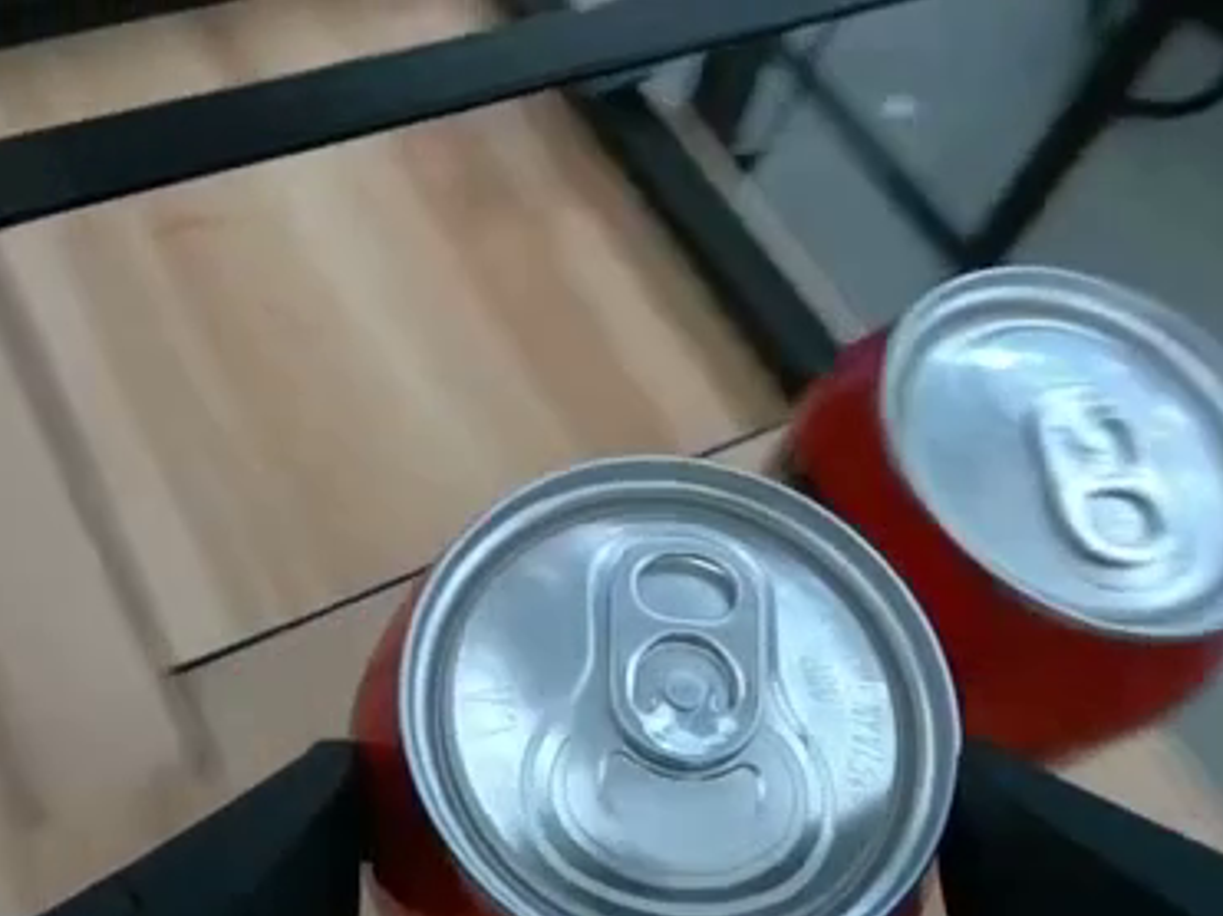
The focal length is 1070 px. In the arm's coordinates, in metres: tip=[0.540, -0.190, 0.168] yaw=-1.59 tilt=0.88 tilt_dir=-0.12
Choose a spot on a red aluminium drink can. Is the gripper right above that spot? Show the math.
Red aluminium drink can: pixel (654, 723)
Going straight down, the gripper lands at: (665, 776)
Error right in the picture ≈ -0.004 m
Error up in the picture ≈ 0.001 m
Picture right, in the arm's axes = (cos(yaw), sin(yaw)) = (cos(-1.59), sin(-1.59)) = (-0.019, -1.000)
Picture up, in the arm's axes = (-sin(yaw), cos(yaw)) = (1.000, -0.019)
Move = error right · picture right + error up · picture up = -0.004 · (-0.019, -1.000) + 0.001 · (1.000, -0.019) = (0.001, 0.004) m
Target = tip + move = (0.540, -0.190) + (0.001, 0.004) = (0.541, -0.186) m
Distance to move = √(0.001² + 0.004²) = 0.004 m
Lined up (within 0.02 m)? 0.004 < 0.02, so yes
